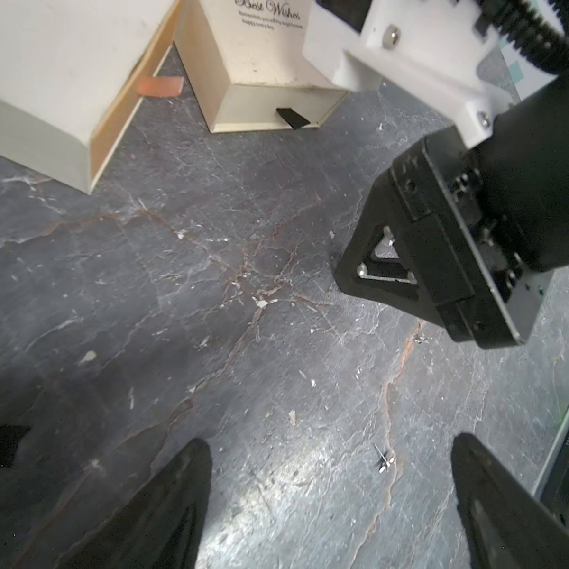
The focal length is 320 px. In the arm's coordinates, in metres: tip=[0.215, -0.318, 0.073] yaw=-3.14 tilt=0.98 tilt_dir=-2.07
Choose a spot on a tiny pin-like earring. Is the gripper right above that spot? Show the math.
Tiny pin-like earring: at (383, 463)
Going straight down, the gripper lands at: (250, 438)
Error right in the picture ≈ 0.080 m
Error up in the picture ≈ -0.017 m
Picture right, in the arm's axes = (cos(yaw), sin(yaw)) = (cos(-3.14), sin(-3.14)) = (-1.000, -0.002)
Picture up, in the arm's axes = (-sin(yaw), cos(yaw)) = (0.002, -1.000)
Move = error right × picture right + error up × picture up = 0.080 × (-1.000, -0.002) + (-0.017) × (0.002, -1.000) = (-0.080, 0.017) m
New position = tip + move = (0.215, -0.318) + (-0.080, 0.017) = (0.135, -0.301) m
Length of the move = √((-0.080)² + 0.017²) = 0.082 m
Lined up (within 0.02 m)? 0.082 ≥ 0.02, so no
